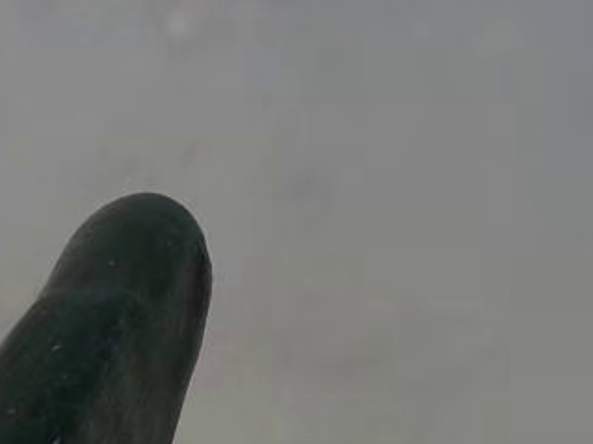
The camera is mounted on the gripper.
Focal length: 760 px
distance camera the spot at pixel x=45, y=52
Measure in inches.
12.8
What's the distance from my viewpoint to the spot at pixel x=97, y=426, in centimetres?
6.7
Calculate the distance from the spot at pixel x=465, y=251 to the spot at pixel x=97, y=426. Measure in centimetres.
28.9
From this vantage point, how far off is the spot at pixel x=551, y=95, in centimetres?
29.3
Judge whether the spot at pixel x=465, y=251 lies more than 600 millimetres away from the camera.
no
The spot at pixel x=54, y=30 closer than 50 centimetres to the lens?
yes
